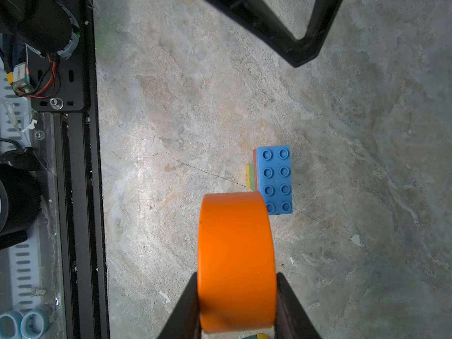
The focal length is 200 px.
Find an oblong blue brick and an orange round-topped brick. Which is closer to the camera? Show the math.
Oblong blue brick: pixel (275, 179), depth ≈ 19.2 cm
Orange round-topped brick: pixel (234, 242), depth ≈ 8.2 cm
Depths: 8.2 < 19.2
Closer to the camera: orange round-topped brick
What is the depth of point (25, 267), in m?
0.281
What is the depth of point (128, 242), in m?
0.296
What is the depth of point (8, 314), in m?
0.271
